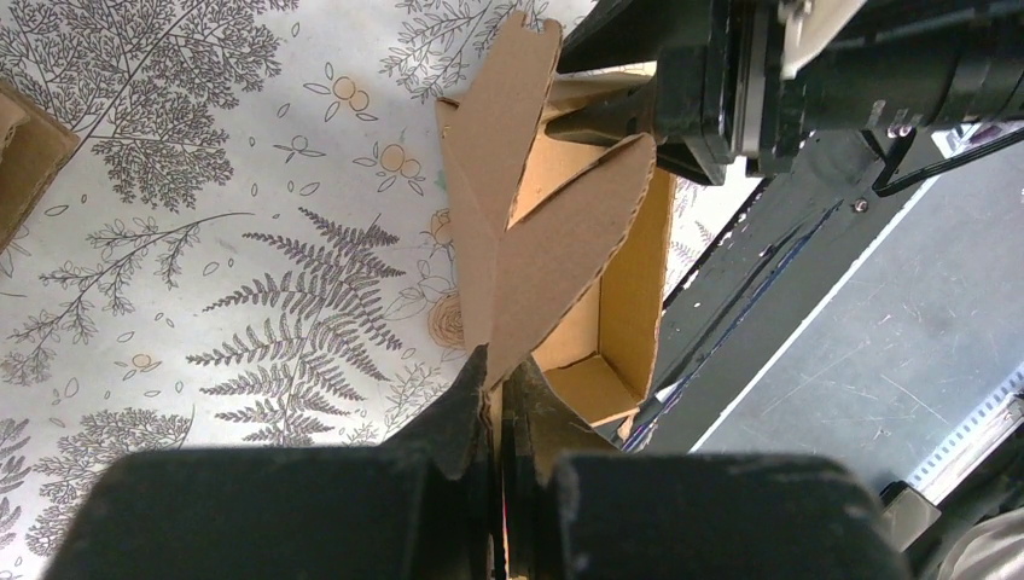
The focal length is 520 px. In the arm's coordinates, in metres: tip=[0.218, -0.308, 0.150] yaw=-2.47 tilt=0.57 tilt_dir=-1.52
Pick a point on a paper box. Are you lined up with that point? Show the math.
Paper box: pixel (574, 244)
Spot straight below the gripper: (416, 228)
Error right in the image ≈ 0.007 m
Error up in the image ≈ 0.041 m (as if seen from straight overhead; perspective puts the point's pixel below the landing spot)
Image right, in the arm's axes = (cos(yaw), sin(yaw)) = (cos(-2.47), sin(-2.47)) = (-0.783, -0.622)
Image up, in the arm's axes = (-sin(yaw), cos(yaw)) = (0.622, -0.783)
Move = error right × image right + error up × image up = 0.007 × (-0.783, -0.622) + 0.041 × (0.622, -0.783) = (0.020, -0.036) m
Target = tip + move = (0.218, -0.308) + (0.020, -0.036) = (0.238, -0.344) m
Length of the move = √(0.020² + (-0.036)²) = 0.041 m
Lined up (within 0.02 m)? 0.041 ≥ 0.02, so no
